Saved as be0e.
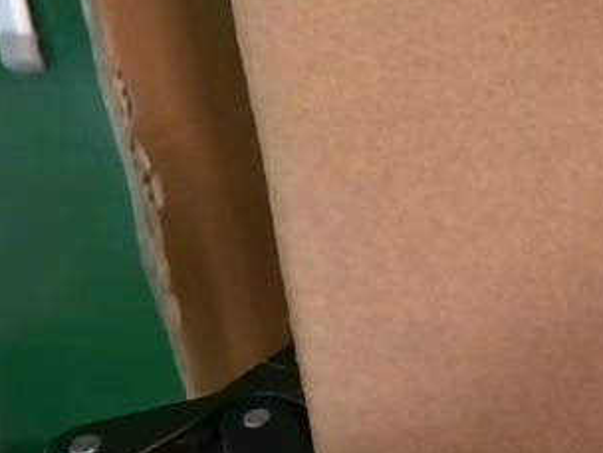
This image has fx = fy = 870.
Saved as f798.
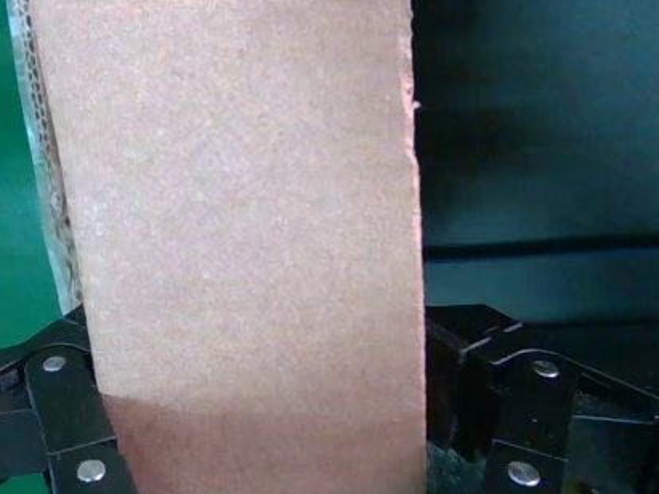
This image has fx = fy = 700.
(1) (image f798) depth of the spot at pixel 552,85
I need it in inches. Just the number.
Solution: 15.9
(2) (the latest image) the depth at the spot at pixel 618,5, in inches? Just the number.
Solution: 15.2
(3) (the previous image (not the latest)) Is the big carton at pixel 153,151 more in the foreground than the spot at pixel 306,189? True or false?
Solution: False
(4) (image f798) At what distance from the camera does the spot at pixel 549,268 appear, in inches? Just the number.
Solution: 16.1
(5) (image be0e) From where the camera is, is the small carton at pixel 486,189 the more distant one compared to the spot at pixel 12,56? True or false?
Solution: False
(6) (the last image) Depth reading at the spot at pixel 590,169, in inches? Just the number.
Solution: 16.2
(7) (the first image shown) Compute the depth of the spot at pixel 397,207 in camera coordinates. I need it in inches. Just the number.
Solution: 4.2
